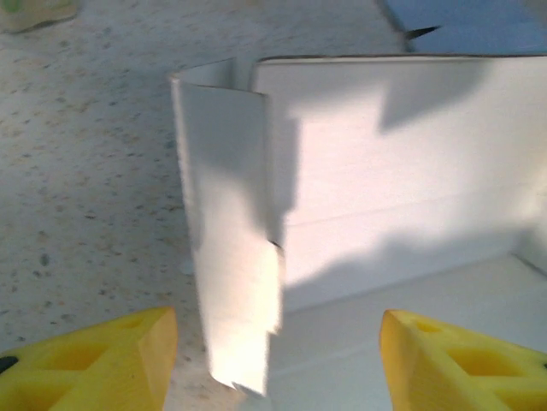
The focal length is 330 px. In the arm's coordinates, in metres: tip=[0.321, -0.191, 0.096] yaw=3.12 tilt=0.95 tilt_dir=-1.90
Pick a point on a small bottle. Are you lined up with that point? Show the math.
Small bottle: pixel (20, 14)
Spot straight below the gripper: (252, 331)
Offset right in the image: about -0.118 m
Offset up in the image: about 0.151 m
Image right, in the arm's axes = (cos(yaw), sin(yaw)) = (cos(3.12), sin(3.12)) = (-1.000, 0.022)
Image up, in the arm's axes = (-sin(yaw), cos(yaw)) = (-0.022, -1.000)
Move = offset right * image right + offset up * image up = -0.118 * (-1.000, 0.022) + 0.151 * (-0.022, -1.000) = (0.115, -0.154) m
Goal = tip + move = (0.321, -0.191) + (0.115, -0.154) = (0.436, -0.345) m
Distance to move = sqrt(0.115^2 + (-0.154)^2) = 0.192 m
Lined up (within 0.02 m)? 0.192 >= 0.02, so no
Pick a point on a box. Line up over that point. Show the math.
Box: pixel (357, 187)
Spot straight below the gripper: (252, 331)
Offset right in the image: about 0.048 m
Offset up in the image: about 0.061 m
Image right, in the arm's axes = (cos(yaw), sin(yaw)) = (cos(3.12), sin(3.12)) = (-1.000, 0.022)
Image up, in the arm's axes = (-sin(yaw), cos(yaw)) = (-0.022, -1.000)
Move = offset right * image right + offset up * image up = 0.048 * (-1.000, 0.022) + 0.061 * (-0.022, -1.000) = (-0.049, -0.060) m
Goal = tip + move = (0.321, -0.191) + (-0.049, -0.060) = (0.272, -0.251) m
Distance to move = sqrt((-0.049)^2 + (-0.060)^2) = 0.077 m
Lined up already (within 0.02 m)? 0.077 >= 0.02, so no
